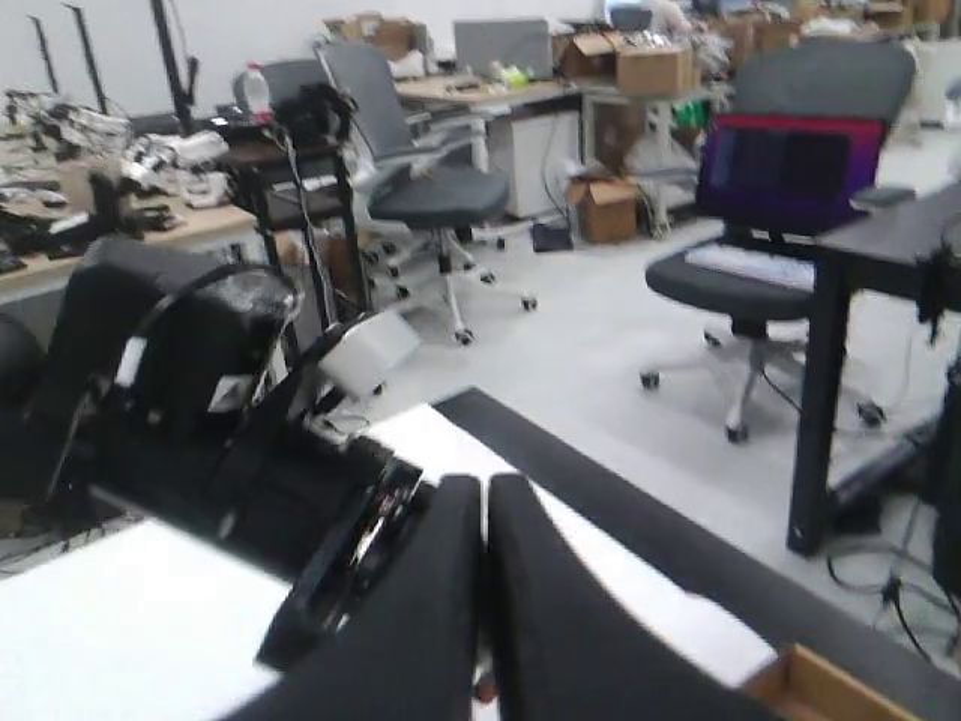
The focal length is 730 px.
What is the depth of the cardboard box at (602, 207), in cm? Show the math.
Actual span: about 27.2 cm
Edge pixels: (602, 181), (602, 242)
Span in pixels = 242 - 181 = 61 px
Depth = focal length * actual span / span in pixels = 730 * 27.2 / 61 = 325.5 cm
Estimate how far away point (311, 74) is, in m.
2.81
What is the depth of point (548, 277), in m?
3.10
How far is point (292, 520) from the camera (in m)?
0.29
